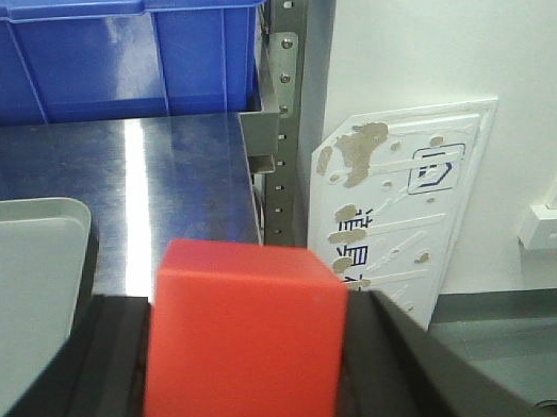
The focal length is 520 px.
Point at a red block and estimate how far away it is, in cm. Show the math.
Location: (248, 317)
Endpoints: (149, 346), (339, 360)
Size in pixels = √((339 - 149)² + (360 - 346)²) = 191 px
True size ≈ 3.2 cm
Depth = focal length · true size / size in pixels = 520 · 3.2 / 191 = 8.7 cm
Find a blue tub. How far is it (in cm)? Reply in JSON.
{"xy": [142, 32], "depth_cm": 50.9}
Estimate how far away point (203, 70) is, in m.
0.550
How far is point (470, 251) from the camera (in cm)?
113.3
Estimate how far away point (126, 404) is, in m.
0.078
